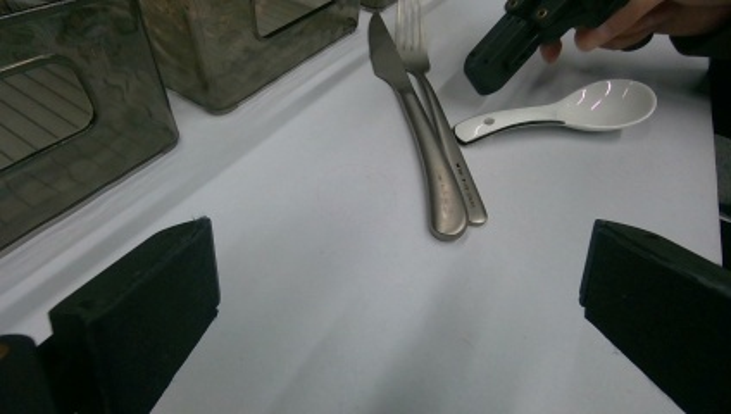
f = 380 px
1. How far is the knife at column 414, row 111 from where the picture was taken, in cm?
approx. 22.7 cm
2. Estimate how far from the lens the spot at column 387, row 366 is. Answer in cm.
approx. 13.7 cm
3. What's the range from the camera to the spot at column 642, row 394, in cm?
approx. 14.1 cm
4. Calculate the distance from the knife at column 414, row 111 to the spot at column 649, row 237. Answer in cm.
approx. 16.7 cm
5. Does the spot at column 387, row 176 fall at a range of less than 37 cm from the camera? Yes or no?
yes
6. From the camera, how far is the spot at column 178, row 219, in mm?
approx. 168 mm
